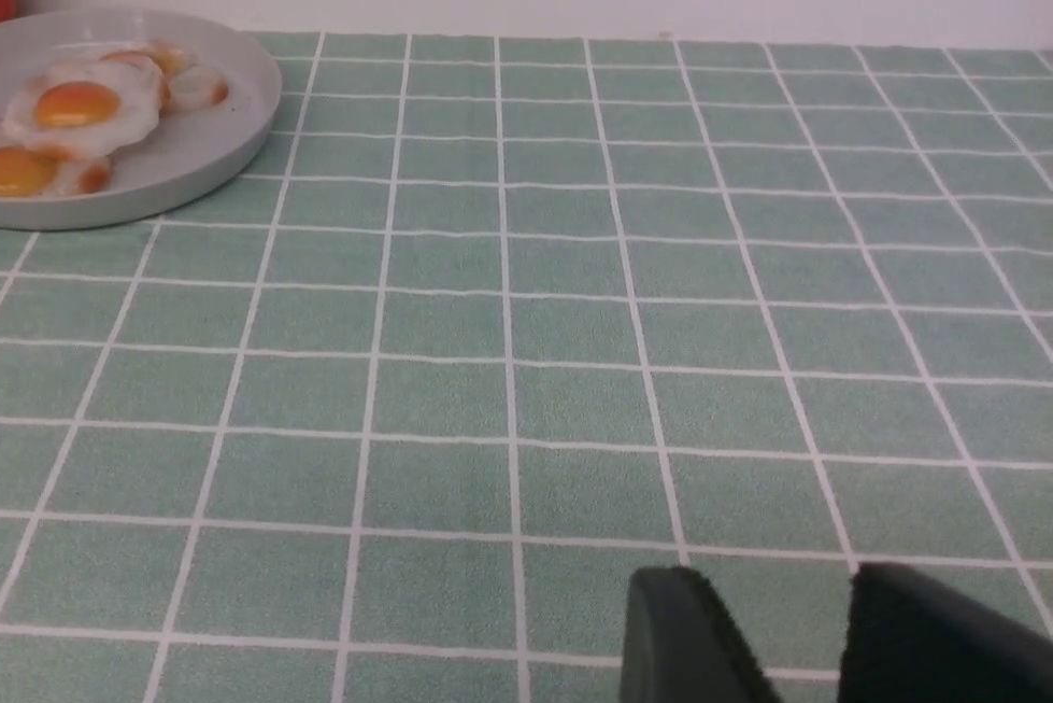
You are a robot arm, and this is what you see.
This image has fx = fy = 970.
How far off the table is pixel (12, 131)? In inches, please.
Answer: 0.6 inches.
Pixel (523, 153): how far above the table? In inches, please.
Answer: 0.0 inches.
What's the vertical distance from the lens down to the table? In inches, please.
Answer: 8.9 inches.
